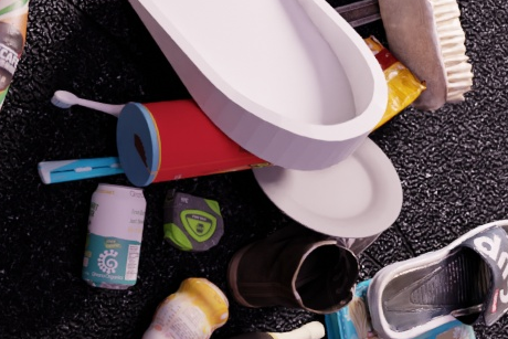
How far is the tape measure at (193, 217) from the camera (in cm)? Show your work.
Edges: (190, 194), (190, 251)
True size ≈ 6.0 cm
Size in the image = 251 − 194 = 57 px
Focal length ≈ 1010 px
Distance = focal length × true size ÷ size in the image = 1010 × 6.0 ÷ 57 = 106.3 cm
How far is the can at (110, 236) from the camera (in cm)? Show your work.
Edges: (119, 185), (106, 289)
True size ≈ 10.4 cm
Size in the image = √((119 − 106)² + (289 − 185)²) = 105 px
Distance = focal length × true size ÷ size in the image = 1010 × 10.4 ÷ 105 = 100.0 cm
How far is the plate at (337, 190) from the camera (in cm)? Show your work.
Edges: (260, 189), (402, 189)
True size ≈ 15.4 cm
Size in the image = 402 − 260 = 142 px
Distance = focal length × true size ÷ size in the image = 1010 × 15.4 ÷ 142 = 109.5 cm
